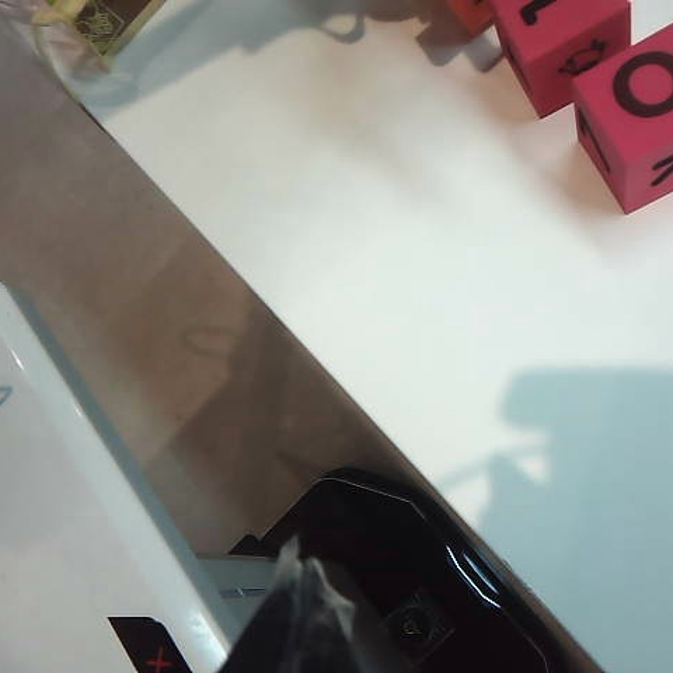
Distance from the claw tips to the block located at (658, 111) is estimated at 0.252 m.
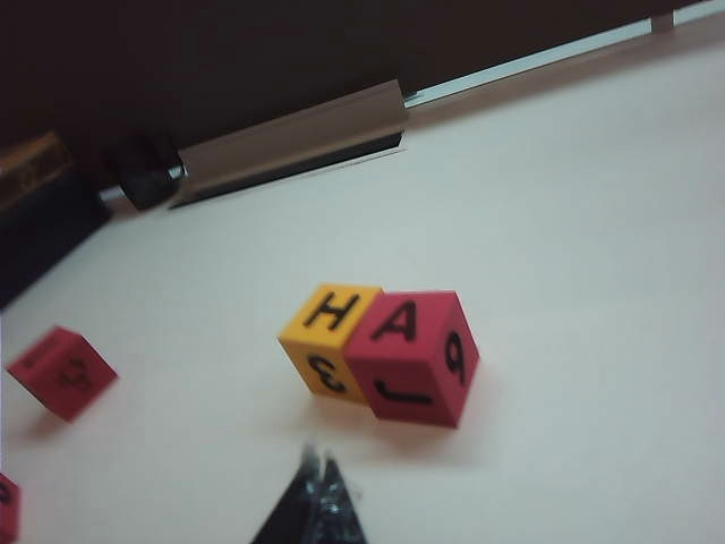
Distance from the claw tips to the pink-red block located at (66, 374) is estimated at 0.391 m.
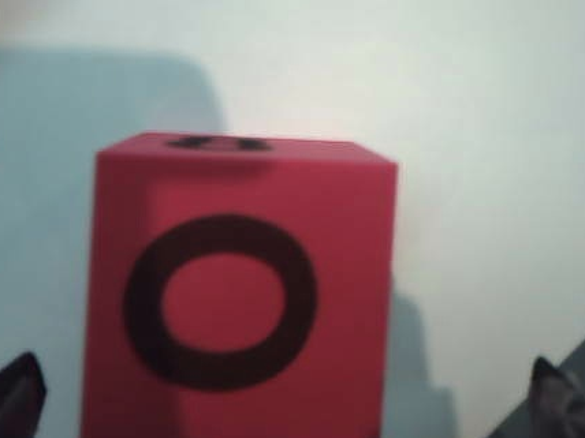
Distance from the claw tips to the block located at (239, 265) is estimated at 0.019 m.
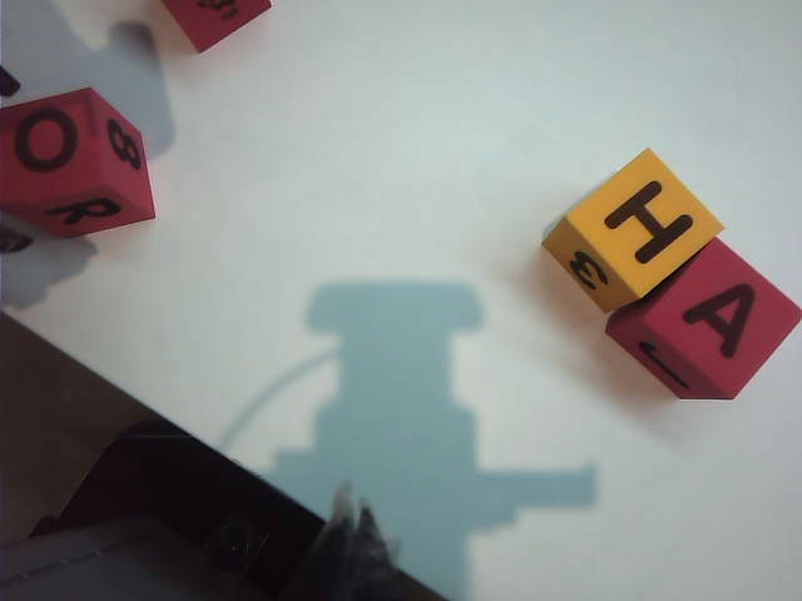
Distance from the claw tips to the pink-red block located at (73, 168) is estimated at 0.241 m.
